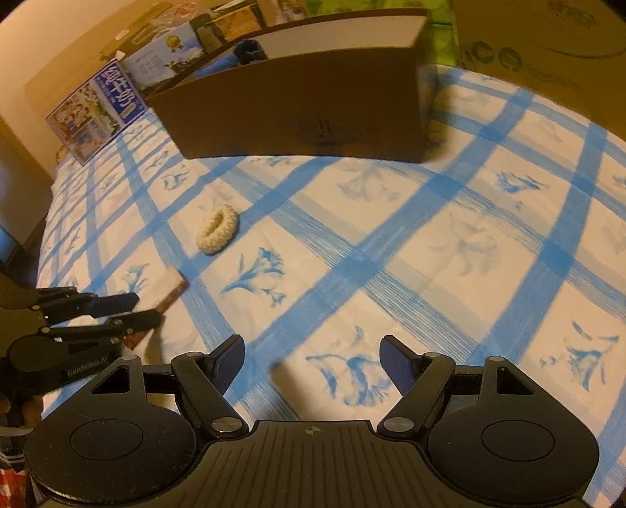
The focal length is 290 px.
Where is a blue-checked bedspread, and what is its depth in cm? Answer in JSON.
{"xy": [490, 247], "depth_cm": 18.9}
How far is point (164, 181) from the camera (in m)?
0.377
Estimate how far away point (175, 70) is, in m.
0.640
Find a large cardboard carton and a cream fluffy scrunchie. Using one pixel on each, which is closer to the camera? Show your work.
Large cardboard carton: pixel (340, 83), depth ≈ 21.2 cm
Cream fluffy scrunchie: pixel (218, 228), depth ≈ 25.6 cm
Compare the depths: 21.2 < 25.6
Answer: large cardboard carton
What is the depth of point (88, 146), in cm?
63.8
